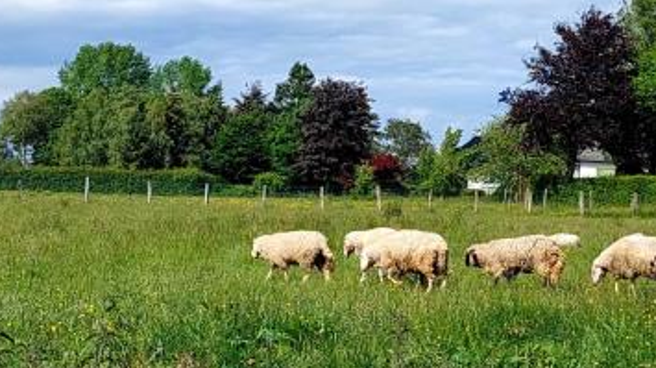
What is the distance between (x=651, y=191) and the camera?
181 feet

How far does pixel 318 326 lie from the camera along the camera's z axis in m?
11.3

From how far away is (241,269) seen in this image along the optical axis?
19742 mm

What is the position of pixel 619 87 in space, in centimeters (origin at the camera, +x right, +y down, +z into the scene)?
(1827, -601, 6655)

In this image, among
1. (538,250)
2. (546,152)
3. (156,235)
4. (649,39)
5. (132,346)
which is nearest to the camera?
(132,346)

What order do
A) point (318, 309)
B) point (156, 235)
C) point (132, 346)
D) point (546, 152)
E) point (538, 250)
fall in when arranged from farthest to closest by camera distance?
point (546, 152) → point (156, 235) → point (538, 250) → point (318, 309) → point (132, 346)

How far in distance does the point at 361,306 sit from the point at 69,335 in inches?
147

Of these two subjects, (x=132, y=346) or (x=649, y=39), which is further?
(x=649, y=39)

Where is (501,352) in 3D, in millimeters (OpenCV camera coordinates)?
(1587, 1536, 9822)

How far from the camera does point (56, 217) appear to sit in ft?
97.7

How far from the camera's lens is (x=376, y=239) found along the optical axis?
2148 cm

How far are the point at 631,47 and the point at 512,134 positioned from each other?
13983 mm

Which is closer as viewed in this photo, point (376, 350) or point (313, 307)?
point (376, 350)

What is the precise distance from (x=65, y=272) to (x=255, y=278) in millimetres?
3062

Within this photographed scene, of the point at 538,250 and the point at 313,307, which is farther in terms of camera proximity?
the point at 538,250

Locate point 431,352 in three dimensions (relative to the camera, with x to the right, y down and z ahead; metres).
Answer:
(0.90, 1.45, 9.33)

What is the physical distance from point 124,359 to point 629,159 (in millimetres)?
66731

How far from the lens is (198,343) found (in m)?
10.0

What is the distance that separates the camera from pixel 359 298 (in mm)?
14174

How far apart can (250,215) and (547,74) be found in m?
38.8

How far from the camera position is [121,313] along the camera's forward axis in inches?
451

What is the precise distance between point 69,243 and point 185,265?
3.78 metres

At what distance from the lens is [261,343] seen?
10282 mm
